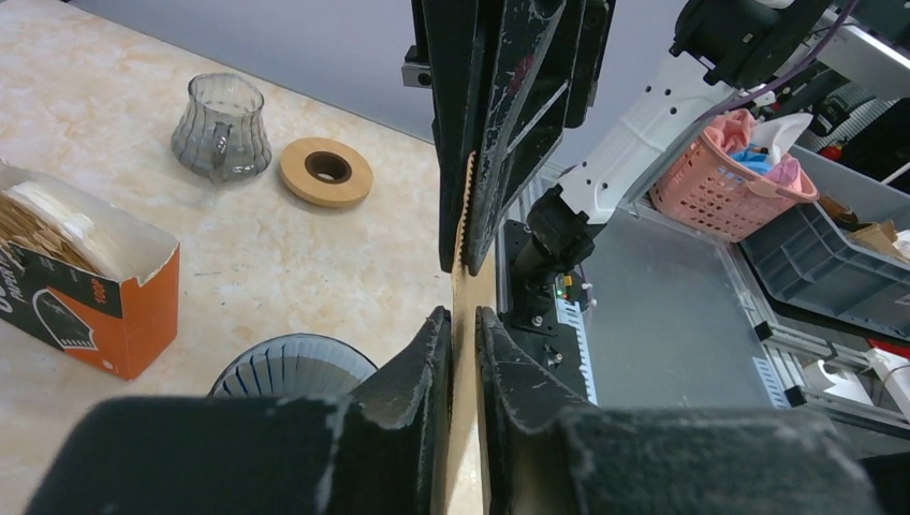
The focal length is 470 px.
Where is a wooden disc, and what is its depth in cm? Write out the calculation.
Position in the image: (326, 172)
Endpoints: (280, 157), (370, 187)
Size in pixels = √((370 - 280)² + (187 - 157)²) = 95 px
True size ≈ 11.7 cm
Distance = focal length · true size / size in pixels = 470 · 11.7 / 95 = 57.9 cm
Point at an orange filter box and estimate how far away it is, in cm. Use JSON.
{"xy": [102, 319], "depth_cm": 32.6}
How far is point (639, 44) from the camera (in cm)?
72.6
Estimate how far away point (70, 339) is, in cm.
35.9
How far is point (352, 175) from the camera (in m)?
0.62
